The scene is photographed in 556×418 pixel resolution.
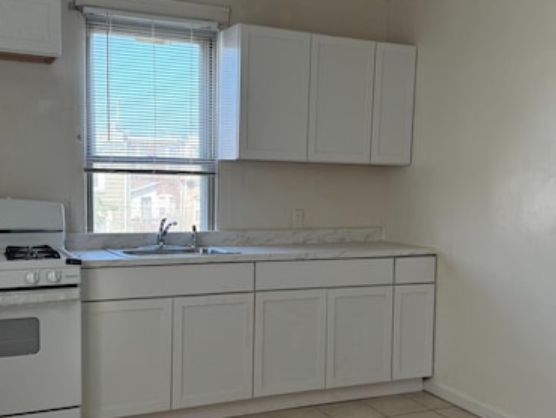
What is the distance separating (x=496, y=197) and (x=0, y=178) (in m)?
2.56

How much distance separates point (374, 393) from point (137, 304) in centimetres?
155

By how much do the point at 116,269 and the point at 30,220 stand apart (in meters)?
0.56

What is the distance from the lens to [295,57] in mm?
3843

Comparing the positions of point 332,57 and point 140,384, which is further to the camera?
point 332,57

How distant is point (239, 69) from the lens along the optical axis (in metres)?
3.70

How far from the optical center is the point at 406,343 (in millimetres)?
3891

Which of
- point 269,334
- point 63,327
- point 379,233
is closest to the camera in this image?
point 63,327

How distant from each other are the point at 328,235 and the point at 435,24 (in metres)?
1.42

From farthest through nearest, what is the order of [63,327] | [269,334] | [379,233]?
[379,233]
[269,334]
[63,327]

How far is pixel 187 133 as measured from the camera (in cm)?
392

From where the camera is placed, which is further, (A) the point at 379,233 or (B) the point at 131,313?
(A) the point at 379,233

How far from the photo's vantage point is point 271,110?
3.80 meters

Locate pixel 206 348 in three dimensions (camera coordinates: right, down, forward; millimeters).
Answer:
(-361, 704, 3387)

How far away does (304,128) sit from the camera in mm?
3888

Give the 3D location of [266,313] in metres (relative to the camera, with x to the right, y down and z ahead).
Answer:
(-0.06, 0.55, 3.53)

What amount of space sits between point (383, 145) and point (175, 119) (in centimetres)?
126

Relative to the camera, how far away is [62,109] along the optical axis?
3.59m

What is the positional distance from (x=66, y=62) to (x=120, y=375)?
1.65 m

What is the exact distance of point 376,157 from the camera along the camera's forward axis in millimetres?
4096

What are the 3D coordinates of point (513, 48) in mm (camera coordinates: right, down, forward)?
(1193, -810, 3416)

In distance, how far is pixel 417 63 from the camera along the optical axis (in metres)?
4.14
